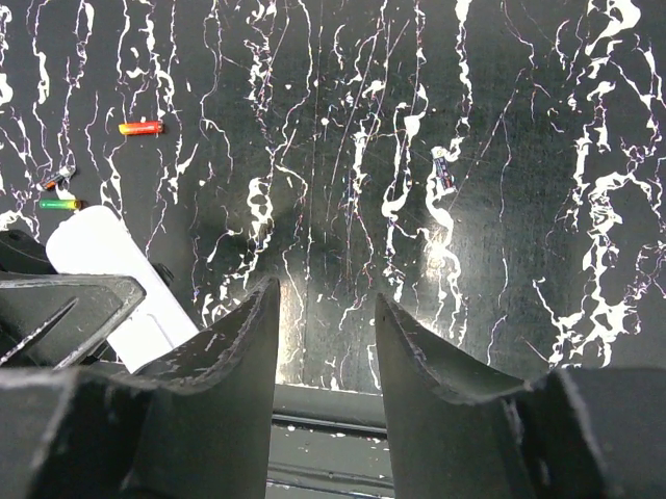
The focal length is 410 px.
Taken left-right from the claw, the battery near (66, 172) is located 28.1 centimetres to the left.
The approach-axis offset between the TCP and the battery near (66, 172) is 25.7 centimetres.
